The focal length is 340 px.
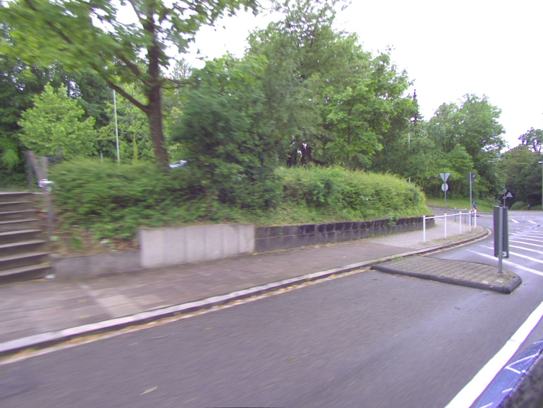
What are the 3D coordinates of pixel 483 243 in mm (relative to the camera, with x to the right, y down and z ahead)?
(7526, 1350, 12676)

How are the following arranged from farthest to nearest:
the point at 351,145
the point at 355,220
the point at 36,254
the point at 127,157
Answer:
the point at 351,145 → the point at 355,220 → the point at 127,157 → the point at 36,254

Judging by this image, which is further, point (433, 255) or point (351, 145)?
point (351, 145)

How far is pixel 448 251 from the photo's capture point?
10416mm

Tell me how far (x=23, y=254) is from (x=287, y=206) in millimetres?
6982

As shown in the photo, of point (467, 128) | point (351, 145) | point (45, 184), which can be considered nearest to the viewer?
point (45, 184)

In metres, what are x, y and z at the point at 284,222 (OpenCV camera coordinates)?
(0.34, 0.49, 9.58)

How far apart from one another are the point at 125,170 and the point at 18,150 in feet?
161

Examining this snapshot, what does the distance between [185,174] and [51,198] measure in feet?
9.97

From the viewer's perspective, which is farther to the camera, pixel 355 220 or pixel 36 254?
pixel 355 220

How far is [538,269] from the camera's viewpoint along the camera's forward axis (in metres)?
8.01

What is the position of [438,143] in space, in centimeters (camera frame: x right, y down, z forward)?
(2386, -828, 5015)

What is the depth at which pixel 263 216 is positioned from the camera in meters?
9.31

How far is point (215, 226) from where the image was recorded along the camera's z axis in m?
7.69

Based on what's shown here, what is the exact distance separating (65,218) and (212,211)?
3.19 meters

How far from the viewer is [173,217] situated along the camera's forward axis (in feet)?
24.2

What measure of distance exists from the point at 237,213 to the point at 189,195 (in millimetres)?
1352

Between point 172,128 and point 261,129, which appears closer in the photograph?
point 172,128

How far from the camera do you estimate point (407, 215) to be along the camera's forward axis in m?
15.4

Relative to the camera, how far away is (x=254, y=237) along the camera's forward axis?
8544 mm

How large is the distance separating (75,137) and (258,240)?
32.6 m

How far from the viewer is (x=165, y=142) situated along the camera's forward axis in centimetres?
868

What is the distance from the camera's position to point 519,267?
26.9 ft
